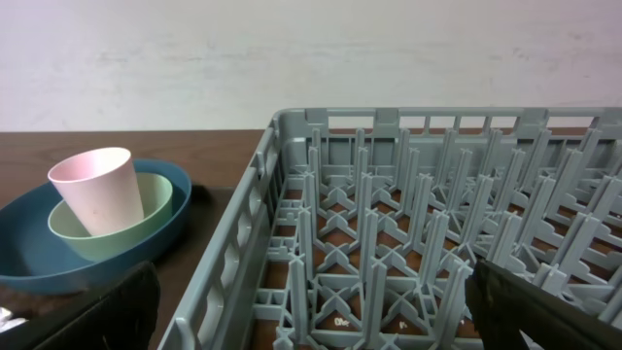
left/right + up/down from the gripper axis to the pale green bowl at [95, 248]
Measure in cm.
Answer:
19.8 cm left, then 11.3 cm down.
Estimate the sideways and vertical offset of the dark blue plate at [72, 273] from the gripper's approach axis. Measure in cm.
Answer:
19.3 cm left, then 10.9 cm down.
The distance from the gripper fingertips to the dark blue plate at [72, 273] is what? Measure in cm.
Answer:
About 25.5 cm.
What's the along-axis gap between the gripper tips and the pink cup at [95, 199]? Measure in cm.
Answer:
About 19.2 cm.
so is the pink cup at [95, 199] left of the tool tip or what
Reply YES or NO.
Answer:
YES.
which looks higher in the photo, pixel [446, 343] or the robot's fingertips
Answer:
The robot's fingertips.
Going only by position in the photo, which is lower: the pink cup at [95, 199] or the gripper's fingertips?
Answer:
The gripper's fingertips.
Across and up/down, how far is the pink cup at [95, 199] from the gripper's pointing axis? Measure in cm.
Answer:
20.7 cm left, then 7.8 cm down.
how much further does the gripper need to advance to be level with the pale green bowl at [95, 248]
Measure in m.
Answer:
About 0.162 m.
